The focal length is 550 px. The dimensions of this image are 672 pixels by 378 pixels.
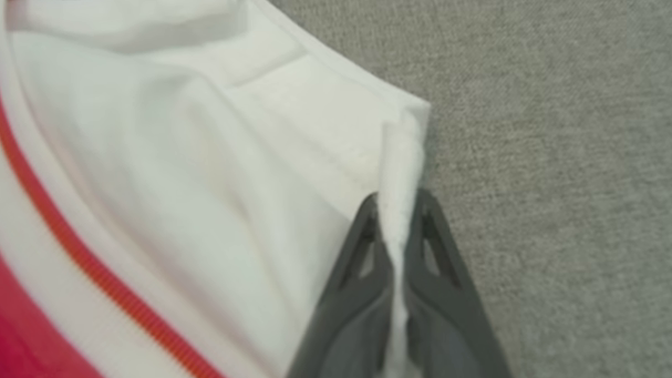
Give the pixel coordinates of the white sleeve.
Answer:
(192, 130)

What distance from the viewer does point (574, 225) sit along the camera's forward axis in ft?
0.34

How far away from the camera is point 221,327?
9.5 centimetres

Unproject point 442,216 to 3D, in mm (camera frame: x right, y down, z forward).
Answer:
(18, 5, 92)

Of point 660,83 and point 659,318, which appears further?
point 660,83

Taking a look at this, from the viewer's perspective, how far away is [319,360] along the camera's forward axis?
0.225 ft

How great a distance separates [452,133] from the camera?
11.9 centimetres

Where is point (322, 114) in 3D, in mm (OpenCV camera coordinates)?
(-3, -16, 122)

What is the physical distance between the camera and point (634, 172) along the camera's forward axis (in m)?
0.11

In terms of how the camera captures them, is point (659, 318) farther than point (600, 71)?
No

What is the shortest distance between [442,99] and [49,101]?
8.4 centimetres

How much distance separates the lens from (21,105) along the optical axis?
0.384 feet

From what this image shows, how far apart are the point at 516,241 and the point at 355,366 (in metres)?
0.05

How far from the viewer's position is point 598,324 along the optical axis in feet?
0.31

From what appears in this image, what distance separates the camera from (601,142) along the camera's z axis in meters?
0.11

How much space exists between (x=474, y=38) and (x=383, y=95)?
1.25 inches

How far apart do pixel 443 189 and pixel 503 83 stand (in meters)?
0.03

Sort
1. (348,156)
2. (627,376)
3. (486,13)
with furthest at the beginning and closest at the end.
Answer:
1. (486,13)
2. (348,156)
3. (627,376)
